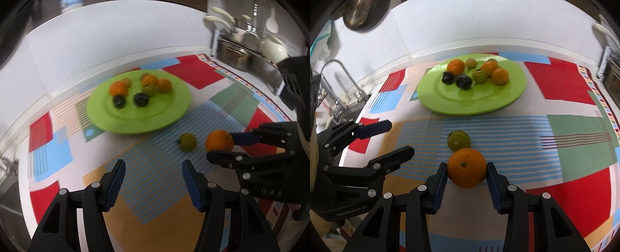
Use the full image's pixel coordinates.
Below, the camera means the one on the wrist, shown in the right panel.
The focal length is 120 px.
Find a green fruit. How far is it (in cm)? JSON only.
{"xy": [458, 140], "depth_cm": 14.0}
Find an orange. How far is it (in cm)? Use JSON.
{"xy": [467, 167], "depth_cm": 9.5}
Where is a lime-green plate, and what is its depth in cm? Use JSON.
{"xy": [515, 87], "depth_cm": 18.2}
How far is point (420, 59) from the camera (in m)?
0.30
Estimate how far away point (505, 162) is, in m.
0.14
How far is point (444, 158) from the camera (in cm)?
15.4
